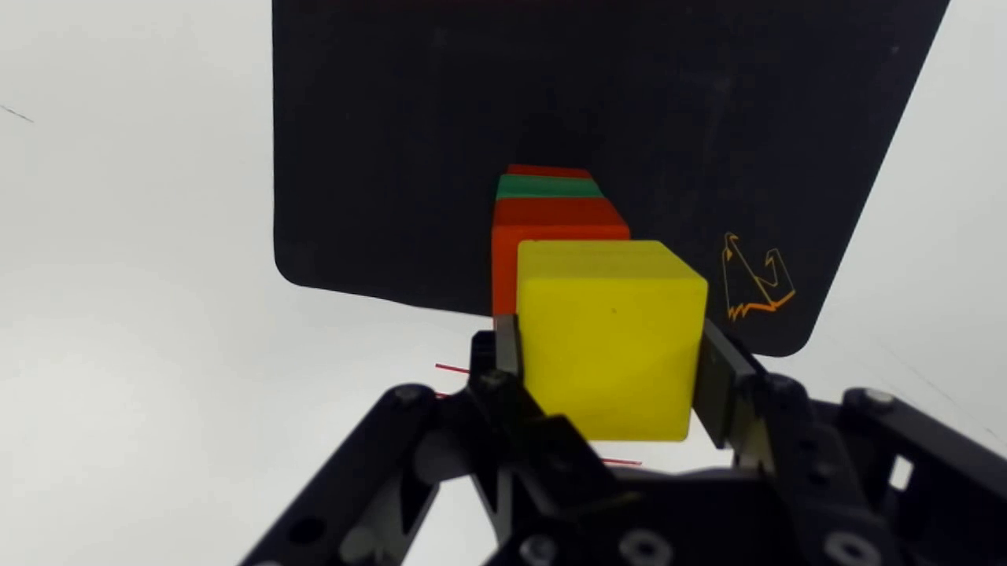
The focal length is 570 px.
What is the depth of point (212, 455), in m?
0.445
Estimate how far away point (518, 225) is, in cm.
20.8
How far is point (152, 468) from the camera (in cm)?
45.2
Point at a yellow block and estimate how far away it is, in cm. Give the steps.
Location: (610, 293)
Opposite edges: (521, 340), (699, 340)
Size in pixels = 699 - 521 = 178 px
True size ≈ 4.9 cm
Depth = focal length · true size / size in pixels = 570 · 4.9 / 178 = 15.7 cm
